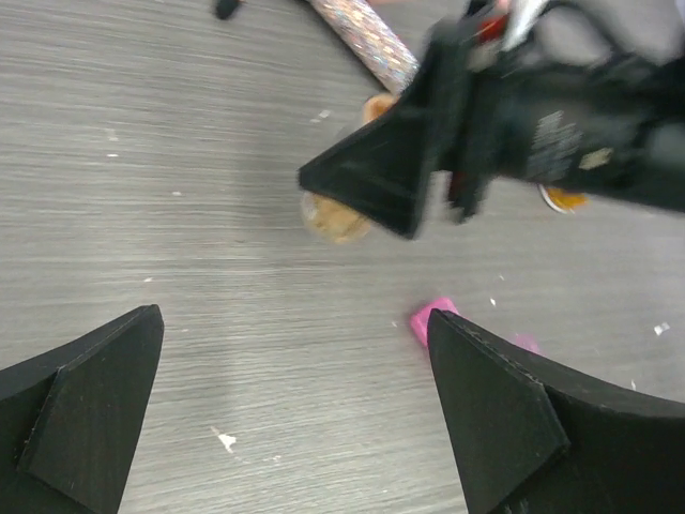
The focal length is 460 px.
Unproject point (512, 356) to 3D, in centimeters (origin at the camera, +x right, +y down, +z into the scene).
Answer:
(3.6, 2.1, 10.2)

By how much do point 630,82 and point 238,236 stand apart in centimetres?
26.5

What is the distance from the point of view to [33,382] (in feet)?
0.255

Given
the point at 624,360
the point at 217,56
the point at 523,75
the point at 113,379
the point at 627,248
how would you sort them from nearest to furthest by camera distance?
the point at 113,379 < the point at 523,75 < the point at 217,56 < the point at 624,360 < the point at 627,248

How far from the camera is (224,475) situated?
30.9 cm

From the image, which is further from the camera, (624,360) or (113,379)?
(624,360)

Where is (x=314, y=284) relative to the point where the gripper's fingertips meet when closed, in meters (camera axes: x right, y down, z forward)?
(-0.007, 0.004, 0.230)

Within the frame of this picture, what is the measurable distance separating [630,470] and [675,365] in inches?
22.95

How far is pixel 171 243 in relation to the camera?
33.7 centimetres

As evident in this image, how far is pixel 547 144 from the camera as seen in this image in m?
0.206

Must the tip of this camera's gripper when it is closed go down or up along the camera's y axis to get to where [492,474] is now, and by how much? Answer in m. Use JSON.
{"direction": "down", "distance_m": 0.029}

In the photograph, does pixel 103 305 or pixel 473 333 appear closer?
pixel 473 333

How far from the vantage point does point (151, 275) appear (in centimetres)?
32.5

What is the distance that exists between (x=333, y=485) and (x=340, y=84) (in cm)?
35.4

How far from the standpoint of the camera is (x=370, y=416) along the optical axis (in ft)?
1.206

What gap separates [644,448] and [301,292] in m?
0.320

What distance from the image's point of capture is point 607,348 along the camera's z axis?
19.66 inches

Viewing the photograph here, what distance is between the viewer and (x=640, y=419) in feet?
0.199

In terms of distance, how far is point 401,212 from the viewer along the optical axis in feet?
0.782

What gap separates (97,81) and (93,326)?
7.59 inches

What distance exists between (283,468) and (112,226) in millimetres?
214

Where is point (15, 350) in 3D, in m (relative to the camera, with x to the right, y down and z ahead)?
(-0.209, 0.060, 0.276)

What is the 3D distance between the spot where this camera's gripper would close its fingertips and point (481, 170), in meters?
0.119

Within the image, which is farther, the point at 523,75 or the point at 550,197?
the point at 550,197

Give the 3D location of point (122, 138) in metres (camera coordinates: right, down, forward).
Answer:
(-0.171, -0.092, 0.344)

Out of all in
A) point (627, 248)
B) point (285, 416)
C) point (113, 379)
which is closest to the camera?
point (113, 379)

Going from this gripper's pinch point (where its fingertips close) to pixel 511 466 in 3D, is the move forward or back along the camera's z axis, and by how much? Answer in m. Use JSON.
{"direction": "back", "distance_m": 0.055}
